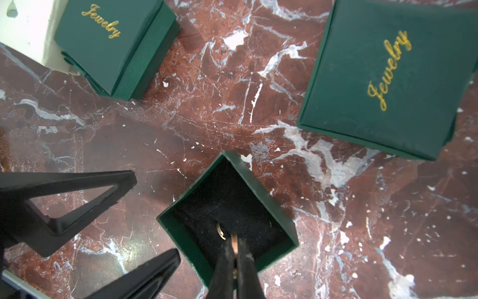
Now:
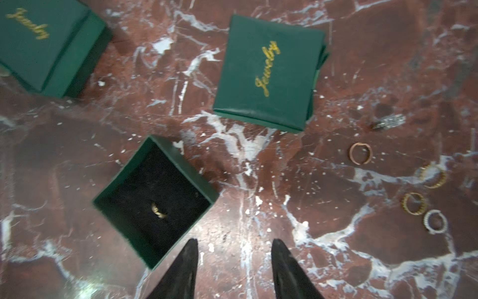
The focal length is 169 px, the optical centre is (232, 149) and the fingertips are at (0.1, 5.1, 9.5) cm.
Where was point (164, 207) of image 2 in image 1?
[229, 230]
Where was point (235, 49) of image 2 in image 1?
[339, 43]
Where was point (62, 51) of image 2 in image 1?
[133, 50]
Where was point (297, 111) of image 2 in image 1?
[429, 133]
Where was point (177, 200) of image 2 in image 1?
[246, 226]
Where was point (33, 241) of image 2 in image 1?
[99, 236]
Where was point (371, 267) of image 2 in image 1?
out of view
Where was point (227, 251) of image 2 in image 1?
[297, 289]
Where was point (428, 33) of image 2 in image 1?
out of view
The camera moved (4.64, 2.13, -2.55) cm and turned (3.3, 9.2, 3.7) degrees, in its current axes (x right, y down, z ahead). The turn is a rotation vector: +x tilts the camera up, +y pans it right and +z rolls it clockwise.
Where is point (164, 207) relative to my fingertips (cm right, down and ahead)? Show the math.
Same point in image 1: (229, 230)
Lens distortion: small
With the camera's turn undone = (229, 230) rotated by (-3.3, -9.2, -3.7) degrees = (207, 244)
Disparity in x = 207 - 164 = 43 px
Pixels from centre = 207 - 232 = -25 px
Depth = (focal length * move right - pixels from centre * move ahead) / disparity = (169 * 4.64 - (-25) * (-2.55)) / 43 = (784.16 - 63.75) / 43 = 720.41 / 43 = 16.8 cm
Right of the camera ~ -6.8 cm
Down from the camera ~ 5.3 cm
From the fingertips = (right, down, depth) - fingertips = (-6.8, 5.3, 16.8) - (0.1, 5.1, 9.5) = (-6.9, 0.2, 7.3) cm
Between the fingers? no
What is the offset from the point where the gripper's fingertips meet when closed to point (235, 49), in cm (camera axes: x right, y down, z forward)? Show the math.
Same point in image 1: (339, 43)
Lens distortion: small
With the camera's turn undone = (339, 43) rotated by (-3.3, -9.2, -3.7) degrees = (296, 58)
Disparity in x = 296 - 235 = 61 px
Pixels from centre = 296 - 232 = 64 px
Depth = (focal length * move right - pixels from centre * move ahead) / disparity = (169 * 4.64 - 64 * (-2.55)) / 61 = (784.16 - (-163.2)) / 61 = 947.36 / 61 = 15.5 cm
Right of the camera ~ 0.2 cm
Down from the camera ~ -8.6 cm
From the fingertips = (right, down, depth) - fingertips = (0.2, -8.6, 15.5) - (0.1, 5.1, 9.5) = (0.1, -13.7, 6.0) cm
Between the fingers? no
